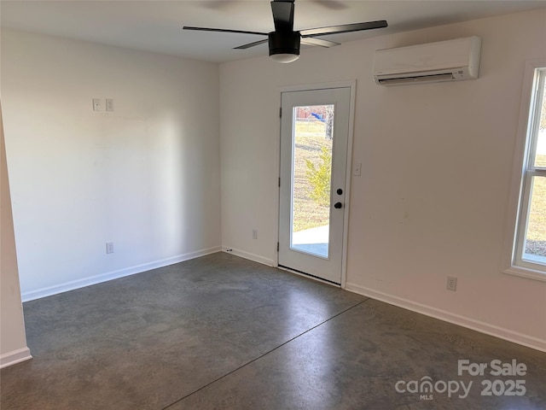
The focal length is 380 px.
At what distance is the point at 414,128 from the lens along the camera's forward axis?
3.22 m

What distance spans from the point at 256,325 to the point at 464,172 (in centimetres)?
208

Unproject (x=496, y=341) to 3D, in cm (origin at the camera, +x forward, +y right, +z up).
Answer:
(292, 172, -105)

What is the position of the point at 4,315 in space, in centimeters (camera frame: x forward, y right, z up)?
(249, -176, -73)

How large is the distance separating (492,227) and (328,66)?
2.06 metres

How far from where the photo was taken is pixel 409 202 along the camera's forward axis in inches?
131

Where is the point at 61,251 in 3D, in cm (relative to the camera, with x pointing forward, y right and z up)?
(371, -207, -46)

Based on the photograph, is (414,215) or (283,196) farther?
(283,196)

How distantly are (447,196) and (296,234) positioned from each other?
1.71 metres

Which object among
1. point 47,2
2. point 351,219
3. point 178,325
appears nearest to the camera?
point 47,2

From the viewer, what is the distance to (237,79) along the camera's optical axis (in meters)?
4.57

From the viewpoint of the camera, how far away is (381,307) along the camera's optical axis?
3.48m

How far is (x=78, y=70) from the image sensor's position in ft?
11.8

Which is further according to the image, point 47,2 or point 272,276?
point 272,276

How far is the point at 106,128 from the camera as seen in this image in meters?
3.85

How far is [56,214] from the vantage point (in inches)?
143

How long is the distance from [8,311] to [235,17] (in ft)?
8.44

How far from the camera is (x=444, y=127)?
3.06 metres

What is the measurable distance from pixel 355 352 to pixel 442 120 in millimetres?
1938

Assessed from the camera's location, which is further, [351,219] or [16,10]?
[351,219]

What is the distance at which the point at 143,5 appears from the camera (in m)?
2.57

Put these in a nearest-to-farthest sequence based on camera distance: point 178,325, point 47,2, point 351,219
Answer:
point 47,2 < point 178,325 < point 351,219

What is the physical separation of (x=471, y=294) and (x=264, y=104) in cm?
285
